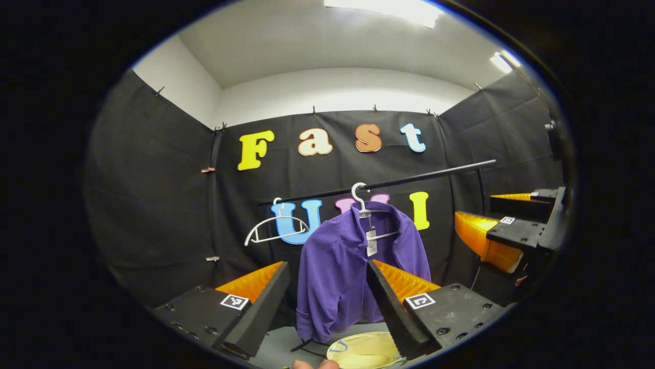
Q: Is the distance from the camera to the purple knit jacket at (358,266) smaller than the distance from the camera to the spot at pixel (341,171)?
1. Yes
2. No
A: 1
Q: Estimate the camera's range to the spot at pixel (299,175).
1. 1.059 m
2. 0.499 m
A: 1
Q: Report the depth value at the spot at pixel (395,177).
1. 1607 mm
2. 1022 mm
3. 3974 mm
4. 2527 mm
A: 2
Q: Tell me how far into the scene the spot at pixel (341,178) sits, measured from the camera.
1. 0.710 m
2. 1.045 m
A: 2
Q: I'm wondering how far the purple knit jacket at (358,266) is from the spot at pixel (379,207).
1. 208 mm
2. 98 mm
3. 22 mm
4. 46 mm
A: 1
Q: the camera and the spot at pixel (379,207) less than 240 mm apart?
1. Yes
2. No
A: 2
